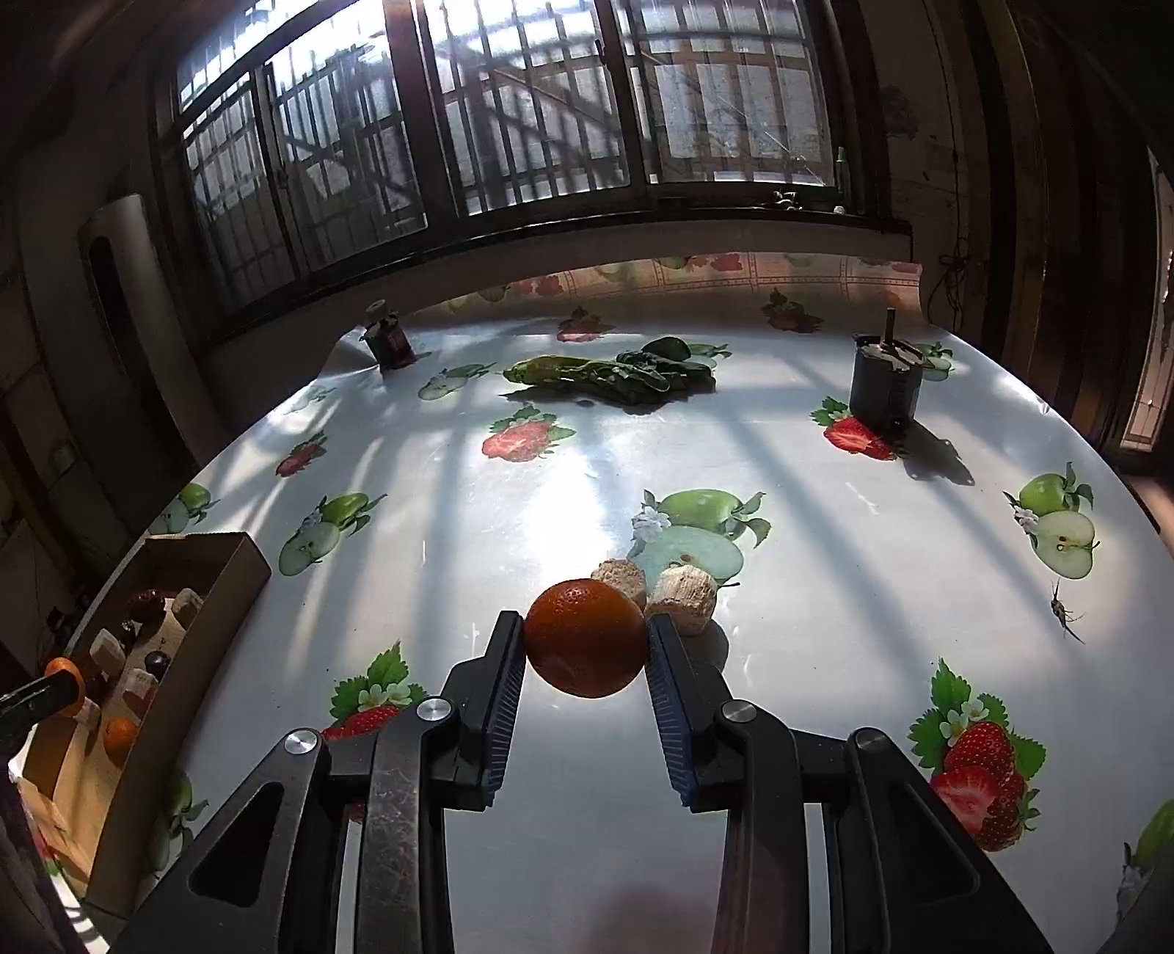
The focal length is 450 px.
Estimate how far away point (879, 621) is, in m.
0.17
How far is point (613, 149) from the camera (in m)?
0.98
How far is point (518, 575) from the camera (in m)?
0.24
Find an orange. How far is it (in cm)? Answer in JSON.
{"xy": [585, 637], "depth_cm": 10.3}
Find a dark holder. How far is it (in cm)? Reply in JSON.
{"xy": [886, 385], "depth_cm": 26.3}
